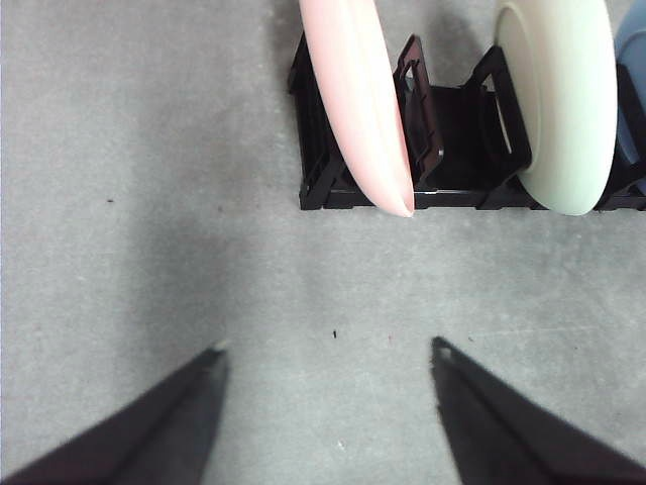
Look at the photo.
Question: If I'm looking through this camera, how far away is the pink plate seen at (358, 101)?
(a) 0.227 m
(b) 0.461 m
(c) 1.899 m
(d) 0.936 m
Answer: (a)

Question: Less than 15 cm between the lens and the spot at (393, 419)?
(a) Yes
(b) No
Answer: (b)

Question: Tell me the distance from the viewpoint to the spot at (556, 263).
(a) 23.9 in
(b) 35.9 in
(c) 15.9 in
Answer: (c)

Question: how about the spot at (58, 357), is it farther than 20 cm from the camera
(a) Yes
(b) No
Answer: (a)

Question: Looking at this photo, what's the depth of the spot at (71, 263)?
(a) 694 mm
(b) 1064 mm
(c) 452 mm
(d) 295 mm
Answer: (d)

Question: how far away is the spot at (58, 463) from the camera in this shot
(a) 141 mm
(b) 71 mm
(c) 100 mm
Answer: (b)

